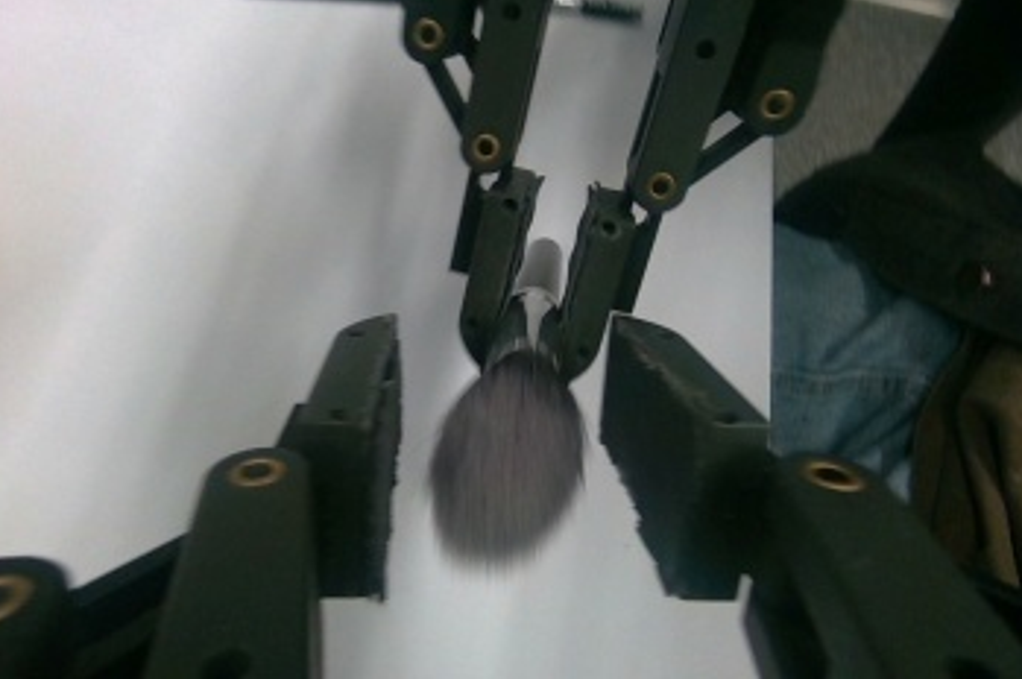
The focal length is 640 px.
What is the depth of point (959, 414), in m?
0.269
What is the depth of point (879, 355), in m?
0.313
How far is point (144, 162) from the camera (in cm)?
23.2
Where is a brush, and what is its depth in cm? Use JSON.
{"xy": [505, 460], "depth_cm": 12.1}
